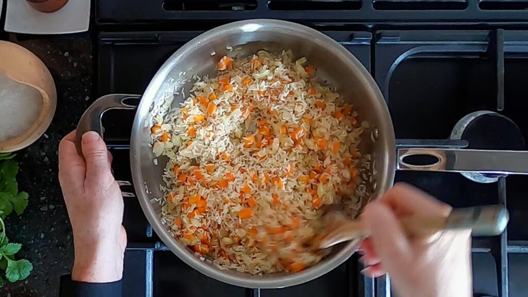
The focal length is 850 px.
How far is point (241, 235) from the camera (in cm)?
94.1
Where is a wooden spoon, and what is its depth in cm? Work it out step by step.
Location: (419, 226)
Opposite edges: (318, 236), (508, 217)
Size in the image = sqrt((508 - 318)^2 + (236 - 217)^2) = 191 px
Physical size: about 16.8 cm
Depth = focal length * physical size / size in the image = 850 * 16.8 / 191 = 74.8 cm
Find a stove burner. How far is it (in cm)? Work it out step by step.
Location: (488, 137)
Opposite edges: (472, 112), (506, 174)
Size in the image = sqrt((506 - 472)^2 + (174 - 112)^2) = 71 px
Physical size: about 7.9 cm
Depth = focal length * physical size / size in the image = 850 * 7.9 / 71 = 94.6 cm
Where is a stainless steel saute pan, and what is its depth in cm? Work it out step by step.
Location: (327, 70)
Opposite edges: (86, 111), (523, 152)
Size in the image = sqrt((523 - 86)^2 + (152 - 111)^2) = 439 px
Physical size: about 48.1 cm
Depth = focal length * physical size / size in the image = 850 * 48.1 / 439 = 93.1 cm
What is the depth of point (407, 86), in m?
0.999
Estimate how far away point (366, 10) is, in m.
0.978
